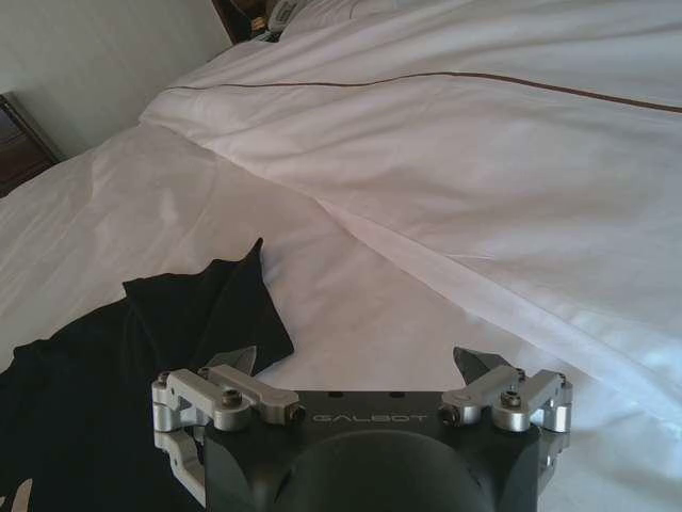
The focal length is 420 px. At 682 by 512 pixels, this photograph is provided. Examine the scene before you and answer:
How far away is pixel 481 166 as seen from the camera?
33.5 centimetres

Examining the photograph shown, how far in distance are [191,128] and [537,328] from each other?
3.137 ft

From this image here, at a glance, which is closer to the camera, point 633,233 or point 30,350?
point 633,233

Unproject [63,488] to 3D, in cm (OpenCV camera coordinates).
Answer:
(-20.9, 17.5, 31.6)

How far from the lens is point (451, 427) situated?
119 mm

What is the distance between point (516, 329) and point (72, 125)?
3.507 metres

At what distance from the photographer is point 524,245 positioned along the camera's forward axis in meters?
0.276

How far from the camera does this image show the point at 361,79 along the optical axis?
0.553 meters

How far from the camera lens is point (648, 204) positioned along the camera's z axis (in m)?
0.250

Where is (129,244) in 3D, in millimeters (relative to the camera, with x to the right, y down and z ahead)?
(-312, -22, 626)

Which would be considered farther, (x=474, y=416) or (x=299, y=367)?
(x=299, y=367)

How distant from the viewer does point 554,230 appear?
271 mm

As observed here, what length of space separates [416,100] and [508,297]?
0.814 feet

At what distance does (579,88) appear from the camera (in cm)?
33.2

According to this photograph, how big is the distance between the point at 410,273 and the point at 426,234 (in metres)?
0.036

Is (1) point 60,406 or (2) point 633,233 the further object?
(1) point 60,406

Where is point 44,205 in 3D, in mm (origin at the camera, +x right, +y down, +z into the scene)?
(-708, -131, 1002)

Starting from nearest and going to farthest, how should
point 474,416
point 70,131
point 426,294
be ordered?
point 474,416 → point 426,294 → point 70,131

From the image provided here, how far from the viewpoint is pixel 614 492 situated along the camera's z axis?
202 millimetres

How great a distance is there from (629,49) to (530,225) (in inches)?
7.48

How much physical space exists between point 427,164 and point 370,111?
0.137m

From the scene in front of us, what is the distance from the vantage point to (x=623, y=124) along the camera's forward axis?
29.2cm

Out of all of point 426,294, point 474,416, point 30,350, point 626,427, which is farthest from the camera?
point 30,350
